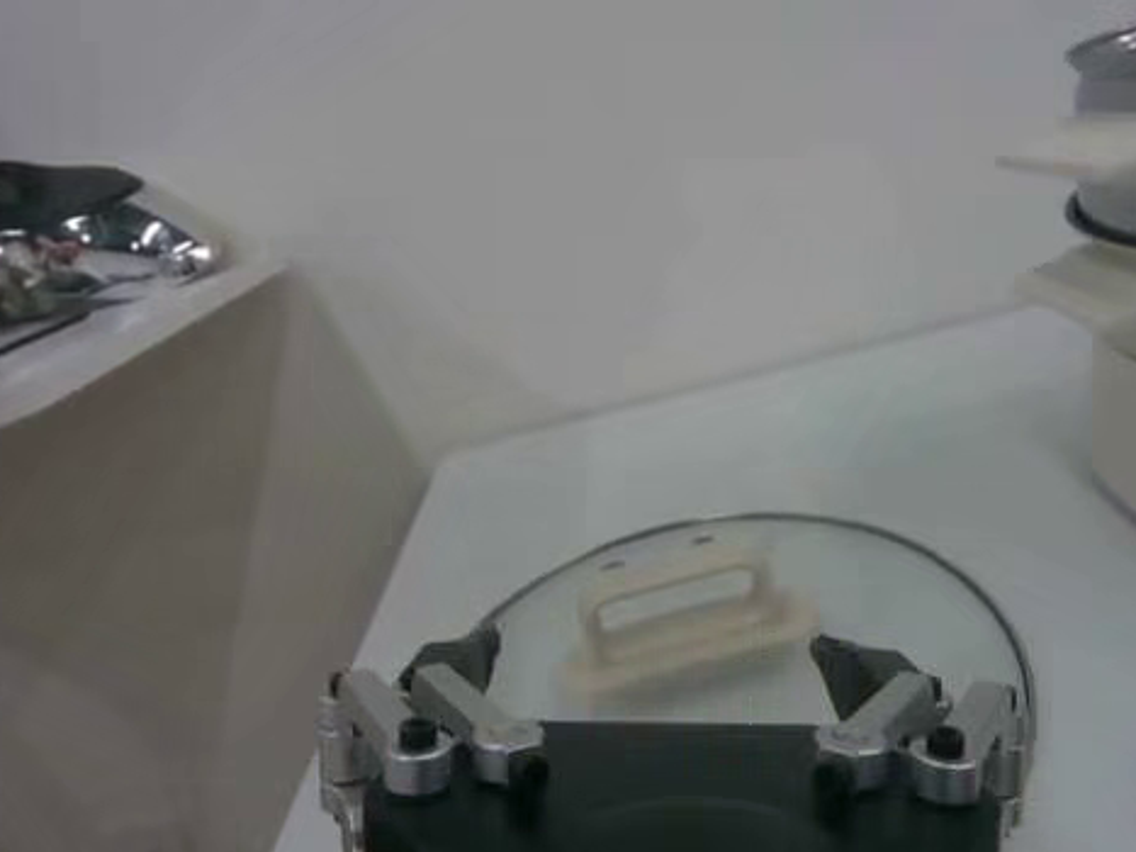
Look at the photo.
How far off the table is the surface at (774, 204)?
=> 134 mm
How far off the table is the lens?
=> 261 mm
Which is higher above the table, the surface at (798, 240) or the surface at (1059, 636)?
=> the surface at (798, 240)
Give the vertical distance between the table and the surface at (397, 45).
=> 314 mm
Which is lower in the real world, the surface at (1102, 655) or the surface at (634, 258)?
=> the surface at (1102, 655)
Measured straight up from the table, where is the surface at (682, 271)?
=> 99 mm
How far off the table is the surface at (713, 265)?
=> 98 mm
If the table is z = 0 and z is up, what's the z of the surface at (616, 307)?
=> 83 mm
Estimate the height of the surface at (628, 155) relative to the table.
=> 198 mm
